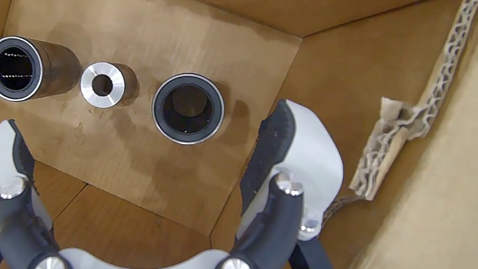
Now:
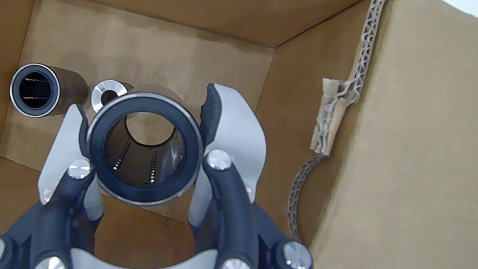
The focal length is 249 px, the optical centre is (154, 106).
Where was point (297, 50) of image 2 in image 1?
[335, 46]
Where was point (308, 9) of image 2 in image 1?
out of view
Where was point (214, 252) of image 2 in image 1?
on the gripper
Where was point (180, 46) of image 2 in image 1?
[190, 26]
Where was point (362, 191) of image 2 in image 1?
[407, 249]
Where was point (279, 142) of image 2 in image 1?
hidden
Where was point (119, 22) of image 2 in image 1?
out of view
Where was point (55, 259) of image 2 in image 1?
on the gripper
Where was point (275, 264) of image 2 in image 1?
on the gripper
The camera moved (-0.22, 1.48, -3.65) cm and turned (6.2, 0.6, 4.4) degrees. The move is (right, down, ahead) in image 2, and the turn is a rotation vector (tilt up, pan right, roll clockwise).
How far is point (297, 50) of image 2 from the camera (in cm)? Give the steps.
Same point in image 1: (335, 46)
Lens distortion: too large to triangulate
Depth by eye ≈ 20.0 cm
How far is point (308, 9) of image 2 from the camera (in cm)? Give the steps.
Same point in image 1: out of view, so can't triangulate
Depth by eye ≈ 15.6 cm
